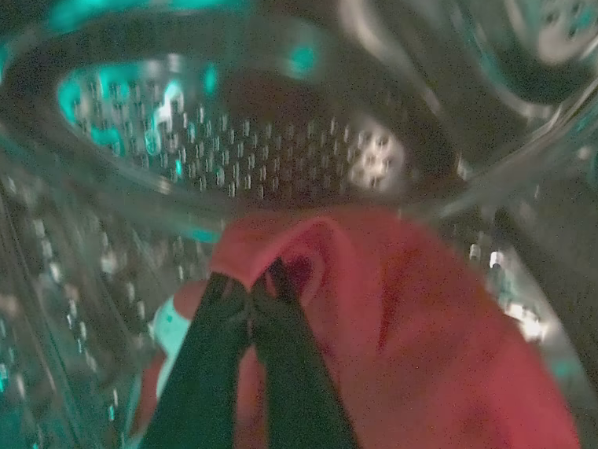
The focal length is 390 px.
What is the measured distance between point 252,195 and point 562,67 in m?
0.244

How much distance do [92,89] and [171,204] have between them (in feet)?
0.355

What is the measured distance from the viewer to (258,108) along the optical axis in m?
0.282

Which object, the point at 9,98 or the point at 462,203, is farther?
the point at 462,203

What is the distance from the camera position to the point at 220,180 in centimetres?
32.9

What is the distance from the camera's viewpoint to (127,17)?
230mm

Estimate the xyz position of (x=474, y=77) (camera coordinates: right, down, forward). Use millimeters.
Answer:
(117, -99, 265)

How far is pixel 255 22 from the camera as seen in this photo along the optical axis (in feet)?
0.776

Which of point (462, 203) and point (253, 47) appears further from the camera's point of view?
point (462, 203)

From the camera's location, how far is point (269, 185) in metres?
0.335

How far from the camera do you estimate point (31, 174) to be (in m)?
0.263

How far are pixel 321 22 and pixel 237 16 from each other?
53 millimetres

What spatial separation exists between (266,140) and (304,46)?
0.079 m

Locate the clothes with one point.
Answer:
(434, 377)

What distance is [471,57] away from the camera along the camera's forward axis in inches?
10.06

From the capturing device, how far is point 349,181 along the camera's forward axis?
0.330 meters

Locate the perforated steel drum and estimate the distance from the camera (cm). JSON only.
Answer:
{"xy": [246, 156], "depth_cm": 31.3}

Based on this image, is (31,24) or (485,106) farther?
(485,106)

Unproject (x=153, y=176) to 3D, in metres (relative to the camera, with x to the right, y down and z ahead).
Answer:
(-0.124, -0.040, 0.317)
